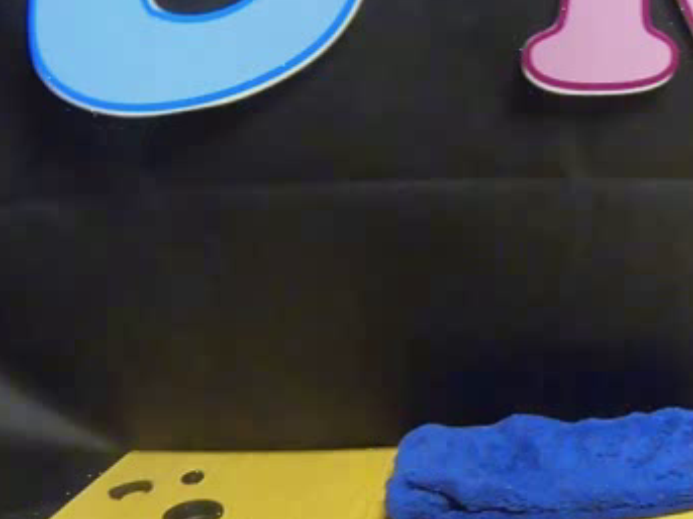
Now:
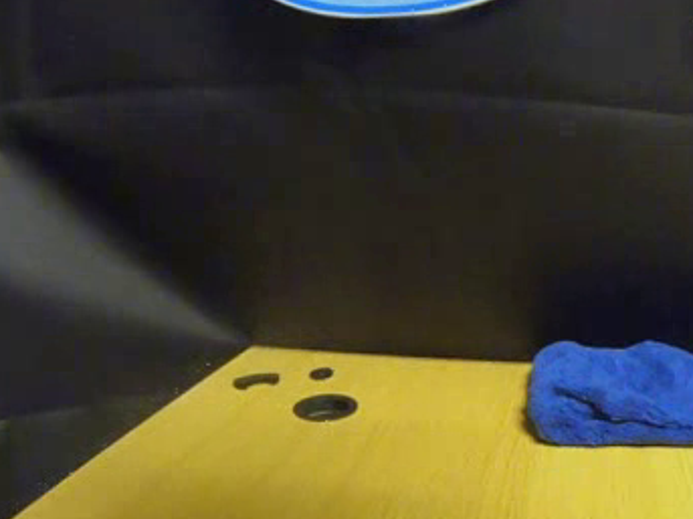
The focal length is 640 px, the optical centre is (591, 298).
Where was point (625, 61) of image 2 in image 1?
[434, 126]
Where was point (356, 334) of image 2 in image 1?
[226, 433]
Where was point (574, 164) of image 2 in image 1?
[397, 242]
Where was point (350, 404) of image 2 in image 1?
[217, 509]
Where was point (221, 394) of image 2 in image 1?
[98, 505]
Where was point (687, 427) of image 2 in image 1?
[550, 509]
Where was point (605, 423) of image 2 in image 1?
[462, 513]
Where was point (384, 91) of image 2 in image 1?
[195, 187]
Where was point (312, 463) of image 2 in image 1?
out of view
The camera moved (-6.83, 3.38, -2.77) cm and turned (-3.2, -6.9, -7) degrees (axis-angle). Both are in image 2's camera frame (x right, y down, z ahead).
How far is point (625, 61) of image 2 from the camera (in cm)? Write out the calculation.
In image 1: (434, 126)
Lens distortion: too large to triangulate
Depth ≈ 47.3 cm
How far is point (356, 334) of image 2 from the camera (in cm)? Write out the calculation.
In image 1: (226, 433)
Lens distortion: too large to triangulate
Depth ≈ 58.8 cm
